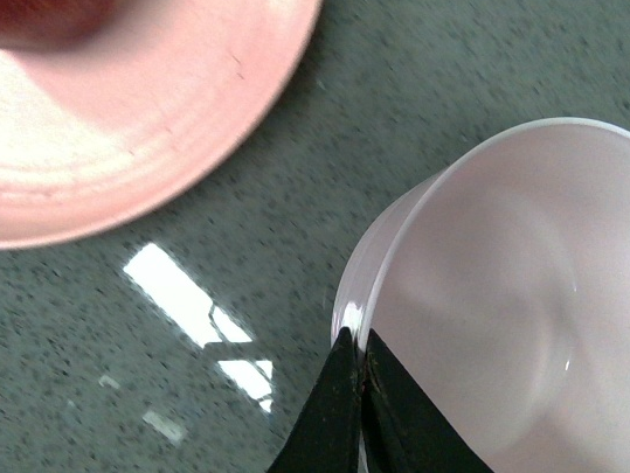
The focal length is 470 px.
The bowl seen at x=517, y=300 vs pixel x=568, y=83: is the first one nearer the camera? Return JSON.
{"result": true}
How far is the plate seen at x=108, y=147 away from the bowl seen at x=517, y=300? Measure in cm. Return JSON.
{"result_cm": 16.4}
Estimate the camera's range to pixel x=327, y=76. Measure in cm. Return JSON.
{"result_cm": 18.8}
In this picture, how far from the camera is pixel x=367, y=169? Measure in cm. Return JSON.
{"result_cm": 18.5}
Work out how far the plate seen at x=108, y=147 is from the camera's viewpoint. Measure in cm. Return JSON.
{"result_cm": 17.9}
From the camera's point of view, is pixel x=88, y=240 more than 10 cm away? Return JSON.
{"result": true}
